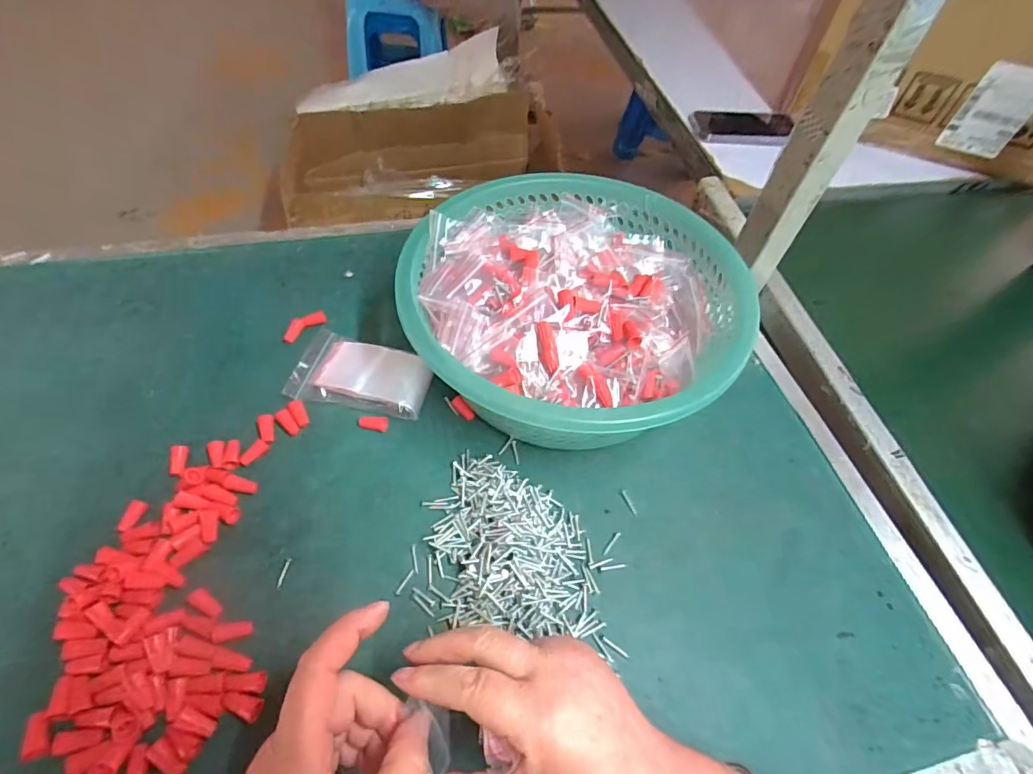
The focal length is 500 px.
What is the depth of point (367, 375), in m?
0.421
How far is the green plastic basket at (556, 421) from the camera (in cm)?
42.8
